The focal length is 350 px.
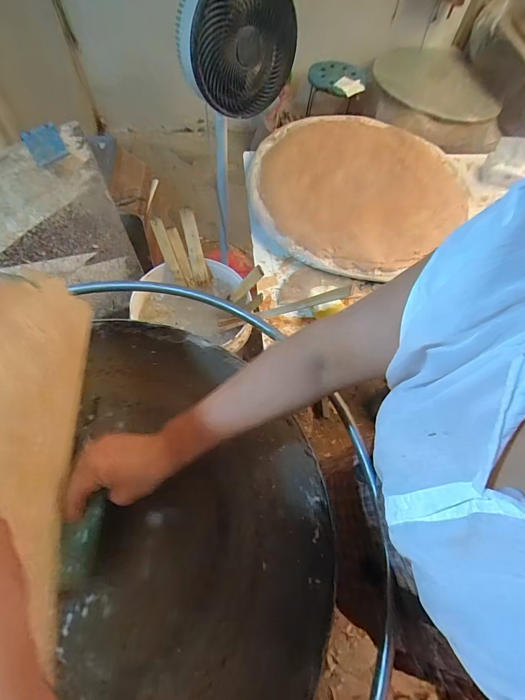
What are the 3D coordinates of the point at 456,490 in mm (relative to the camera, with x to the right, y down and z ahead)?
(151, 110, 271)

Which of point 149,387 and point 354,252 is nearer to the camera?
point 149,387

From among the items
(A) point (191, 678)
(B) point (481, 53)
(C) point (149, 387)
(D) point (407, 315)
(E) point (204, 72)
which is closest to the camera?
(D) point (407, 315)

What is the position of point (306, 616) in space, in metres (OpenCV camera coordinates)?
(0.053, 0.324, 0.422)

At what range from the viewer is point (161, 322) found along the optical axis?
86.8cm

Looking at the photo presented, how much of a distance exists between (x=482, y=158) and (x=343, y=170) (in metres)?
0.514

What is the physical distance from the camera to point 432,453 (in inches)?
11.38

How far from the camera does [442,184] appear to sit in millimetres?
1046

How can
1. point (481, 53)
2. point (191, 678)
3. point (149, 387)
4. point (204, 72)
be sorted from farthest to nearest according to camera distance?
point (481, 53) > point (204, 72) > point (149, 387) > point (191, 678)

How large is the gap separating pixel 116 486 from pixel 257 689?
0.912 ft

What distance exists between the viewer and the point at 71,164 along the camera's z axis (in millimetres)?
721

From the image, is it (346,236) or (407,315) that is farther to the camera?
(346,236)

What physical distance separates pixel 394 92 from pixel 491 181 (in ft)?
3.292

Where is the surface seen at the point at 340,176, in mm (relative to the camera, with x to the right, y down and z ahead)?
(228, -509, 1015)

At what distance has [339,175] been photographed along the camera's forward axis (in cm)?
101.4

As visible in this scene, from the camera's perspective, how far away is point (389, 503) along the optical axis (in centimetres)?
33.0

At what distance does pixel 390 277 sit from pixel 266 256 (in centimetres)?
32.6

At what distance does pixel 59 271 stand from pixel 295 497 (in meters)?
0.734

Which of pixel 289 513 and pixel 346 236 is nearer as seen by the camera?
pixel 289 513

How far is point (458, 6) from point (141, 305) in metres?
2.198

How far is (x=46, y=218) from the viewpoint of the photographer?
74.0cm

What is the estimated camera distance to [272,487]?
482mm

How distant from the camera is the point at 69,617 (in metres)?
0.395
